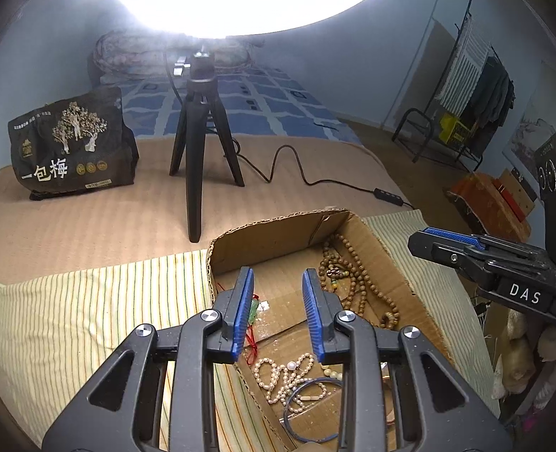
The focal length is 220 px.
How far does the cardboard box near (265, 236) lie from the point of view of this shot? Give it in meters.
0.210
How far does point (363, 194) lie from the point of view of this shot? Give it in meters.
0.388
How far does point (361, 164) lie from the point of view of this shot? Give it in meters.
0.464
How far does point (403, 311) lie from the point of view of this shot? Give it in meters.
0.196
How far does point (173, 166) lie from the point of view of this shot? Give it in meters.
0.296
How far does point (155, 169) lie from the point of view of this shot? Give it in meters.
0.305
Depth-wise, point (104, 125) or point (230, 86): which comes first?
point (104, 125)
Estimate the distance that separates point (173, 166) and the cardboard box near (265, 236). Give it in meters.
0.196
